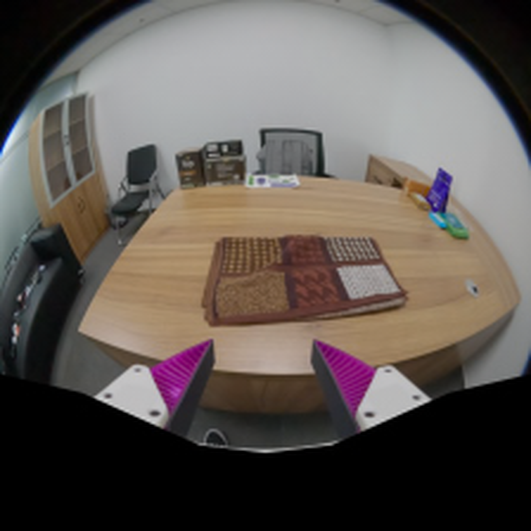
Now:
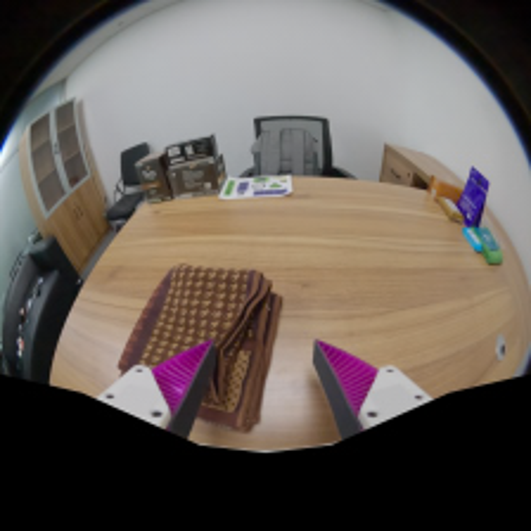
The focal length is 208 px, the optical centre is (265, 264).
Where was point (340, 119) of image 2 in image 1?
[332, 132]
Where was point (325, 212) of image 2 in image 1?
[325, 198]
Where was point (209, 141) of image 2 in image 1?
[240, 143]
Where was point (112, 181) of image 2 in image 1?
[117, 179]
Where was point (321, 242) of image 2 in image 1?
[324, 214]
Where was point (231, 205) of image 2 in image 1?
[255, 191]
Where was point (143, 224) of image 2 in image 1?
[182, 201]
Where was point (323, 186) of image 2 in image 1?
[321, 183]
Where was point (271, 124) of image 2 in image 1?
[275, 135]
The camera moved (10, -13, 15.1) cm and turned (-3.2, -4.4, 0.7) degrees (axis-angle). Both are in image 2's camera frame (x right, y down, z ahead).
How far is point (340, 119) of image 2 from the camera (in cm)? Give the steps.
Same point in image 1: (332, 132)
Lens distortion: too large to triangulate
Estimated depth ≈ 123.3 cm
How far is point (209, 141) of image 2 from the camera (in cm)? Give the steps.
Same point in image 1: (240, 143)
Lens distortion: too large to triangulate
Estimated depth ≈ 44.3 cm
